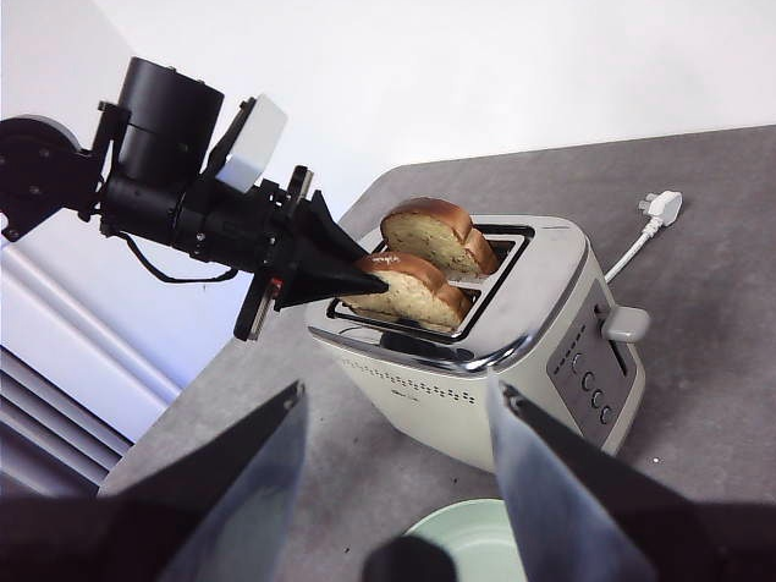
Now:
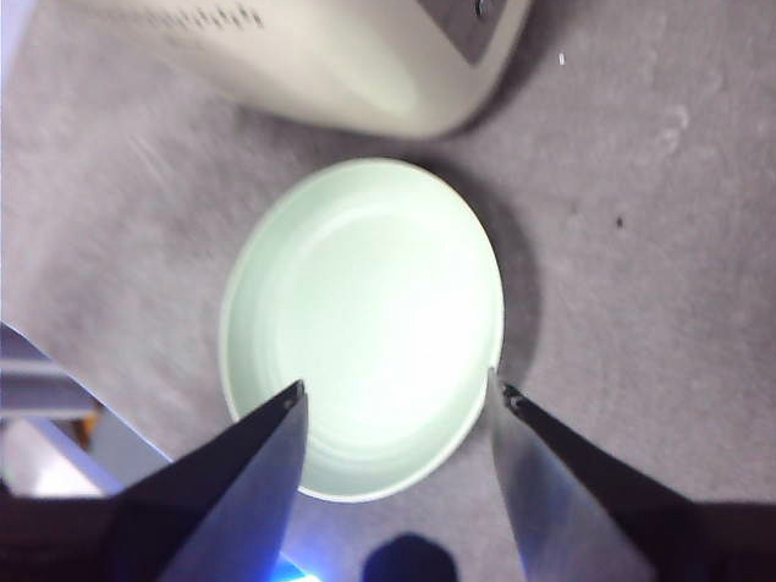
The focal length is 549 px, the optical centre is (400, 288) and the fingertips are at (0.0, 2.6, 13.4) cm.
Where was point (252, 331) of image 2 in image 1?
out of view
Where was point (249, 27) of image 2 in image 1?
[462, 402]
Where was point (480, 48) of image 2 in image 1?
[601, 441]
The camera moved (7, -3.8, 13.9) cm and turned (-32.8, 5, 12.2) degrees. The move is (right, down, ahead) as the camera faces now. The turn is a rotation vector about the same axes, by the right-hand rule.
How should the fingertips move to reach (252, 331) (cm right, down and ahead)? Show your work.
Same point in image 1: out of view, so can't triangulate
Depth ≈ 37.8 cm
Right of the camera = (x - centre x) * depth / focal length = (252 - 400) * 37.8 / 549 = -10.2 cm
Down from the camera = (y - centre y) * depth / focal length = (331 - 288) * 37.8 / 549 = 3.0 cm
From the fingertips = (right, down, depth) - fingertips = (-10.2, 3.0, 37.8) - (0.0, 2.6, 13.4) = (-10.2, 0.4, 24.4) cm
Would the fingertips close on that exact spot? no
